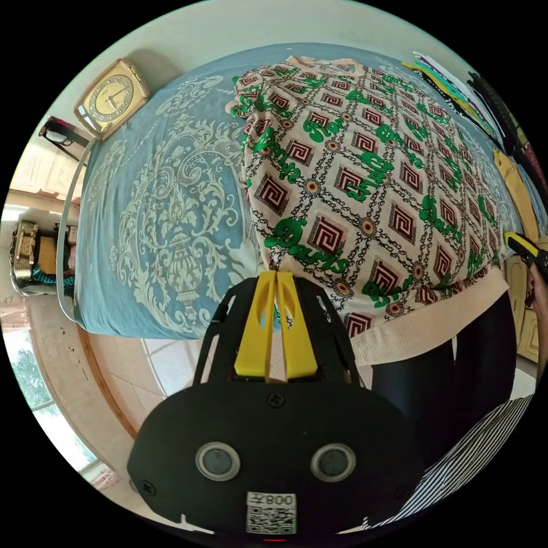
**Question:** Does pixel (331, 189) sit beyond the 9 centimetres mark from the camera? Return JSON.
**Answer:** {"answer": true}

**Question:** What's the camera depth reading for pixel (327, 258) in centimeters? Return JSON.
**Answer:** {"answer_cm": 20.5}

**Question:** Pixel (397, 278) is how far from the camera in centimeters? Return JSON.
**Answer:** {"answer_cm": 18.6}

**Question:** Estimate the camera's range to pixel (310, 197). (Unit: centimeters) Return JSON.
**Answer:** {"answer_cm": 21.4}

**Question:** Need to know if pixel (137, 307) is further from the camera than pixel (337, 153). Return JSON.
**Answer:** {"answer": true}

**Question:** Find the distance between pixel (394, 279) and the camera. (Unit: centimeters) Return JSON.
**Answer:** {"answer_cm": 18.6}

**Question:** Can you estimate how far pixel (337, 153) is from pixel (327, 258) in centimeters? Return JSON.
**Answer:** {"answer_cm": 18.7}

